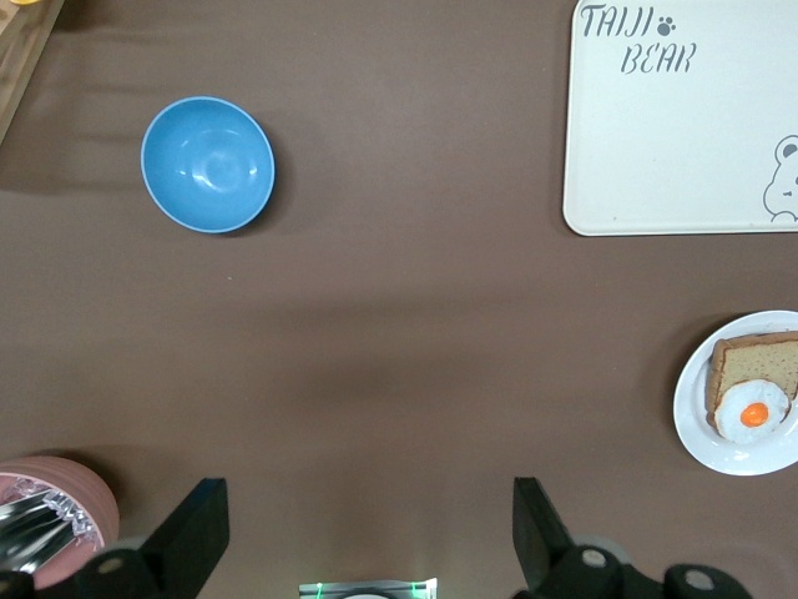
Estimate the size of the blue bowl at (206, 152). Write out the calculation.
True size ≈ 13.2 cm
Opposite edges: (162, 209), (252, 119)
Size in pixels = √((252 - 162)² + (209 - 119)²) = 127 px
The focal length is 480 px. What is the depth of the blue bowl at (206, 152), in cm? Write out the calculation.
Distance from the camera = focal length · true size / size in pixels = 480 · 13.2 / 127 = 49.9 cm
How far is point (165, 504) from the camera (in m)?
0.63
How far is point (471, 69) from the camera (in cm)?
52.3
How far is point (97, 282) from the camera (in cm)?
56.0
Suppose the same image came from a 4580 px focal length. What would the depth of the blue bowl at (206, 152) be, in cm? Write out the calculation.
Distance from the camera = focal length · true size / size in pixels = 4580 · 13.2 / 127 = 476.0 cm
